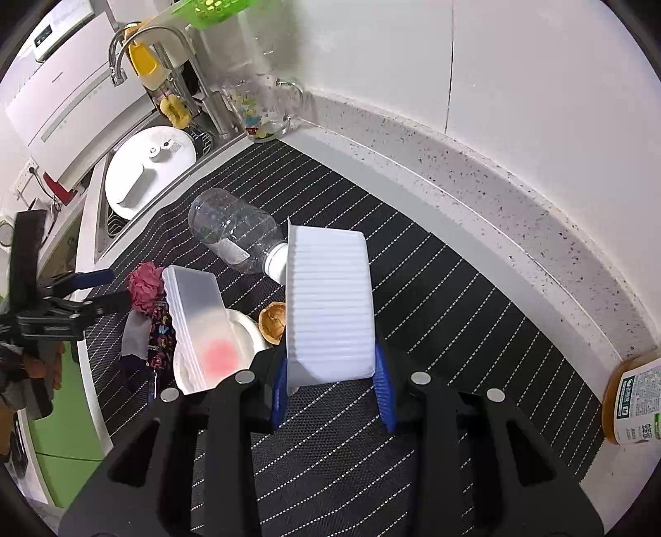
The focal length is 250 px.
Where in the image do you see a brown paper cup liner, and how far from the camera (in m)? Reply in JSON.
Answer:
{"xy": [273, 322], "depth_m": 0.199}

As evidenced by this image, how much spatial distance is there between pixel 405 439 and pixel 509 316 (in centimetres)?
13.3

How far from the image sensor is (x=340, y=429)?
0.534ft

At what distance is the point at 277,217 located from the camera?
271 millimetres

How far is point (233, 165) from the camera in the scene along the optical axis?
342 millimetres

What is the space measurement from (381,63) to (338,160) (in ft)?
0.445

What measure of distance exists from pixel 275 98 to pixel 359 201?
201mm

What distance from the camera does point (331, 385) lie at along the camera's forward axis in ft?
0.595

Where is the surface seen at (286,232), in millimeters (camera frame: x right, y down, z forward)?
(-45, -36, 258)

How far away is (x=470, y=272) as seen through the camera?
0.666 feet

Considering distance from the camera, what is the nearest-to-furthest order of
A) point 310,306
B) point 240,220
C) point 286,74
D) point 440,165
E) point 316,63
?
point 310,306, point 240,220, point 440,165, point 316,63, point 286,74

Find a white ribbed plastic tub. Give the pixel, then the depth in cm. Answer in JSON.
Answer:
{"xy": [329, 306], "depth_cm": 10.9}

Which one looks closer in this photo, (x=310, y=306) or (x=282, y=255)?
(x=310, y=306)

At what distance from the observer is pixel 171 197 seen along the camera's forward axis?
1.115 feet

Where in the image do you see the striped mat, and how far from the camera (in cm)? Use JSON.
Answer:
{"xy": [434, 289], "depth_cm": 20.2}

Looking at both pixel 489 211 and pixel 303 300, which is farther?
pixel 489 211

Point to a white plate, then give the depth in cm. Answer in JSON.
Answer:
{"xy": [244, 331], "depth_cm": 19.4}

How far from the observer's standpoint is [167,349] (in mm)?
203

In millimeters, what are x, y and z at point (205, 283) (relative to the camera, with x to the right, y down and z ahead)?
(-104, 13, 195)

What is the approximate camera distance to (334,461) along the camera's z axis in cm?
15.0

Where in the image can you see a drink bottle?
(632,405)

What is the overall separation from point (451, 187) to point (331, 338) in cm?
21.5
